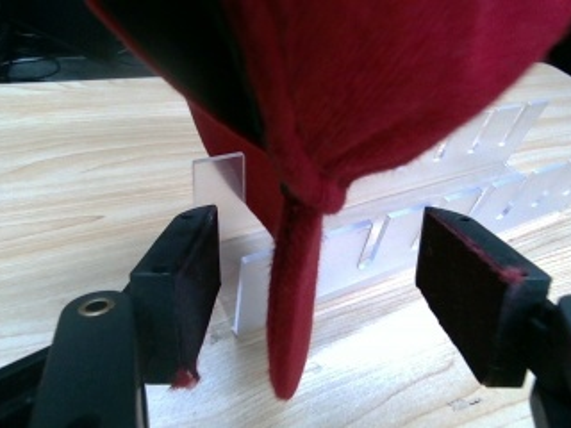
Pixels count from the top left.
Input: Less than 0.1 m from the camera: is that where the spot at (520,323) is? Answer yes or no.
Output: yes
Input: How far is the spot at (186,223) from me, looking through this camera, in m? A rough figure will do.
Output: 0.09 m.
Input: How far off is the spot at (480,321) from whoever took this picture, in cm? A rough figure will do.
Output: Looks like 8 cm.
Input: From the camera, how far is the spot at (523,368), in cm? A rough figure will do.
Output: Maybe 8 cm.
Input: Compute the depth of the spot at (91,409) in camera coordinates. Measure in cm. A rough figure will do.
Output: 5 cm or so.
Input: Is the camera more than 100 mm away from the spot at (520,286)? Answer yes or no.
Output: no
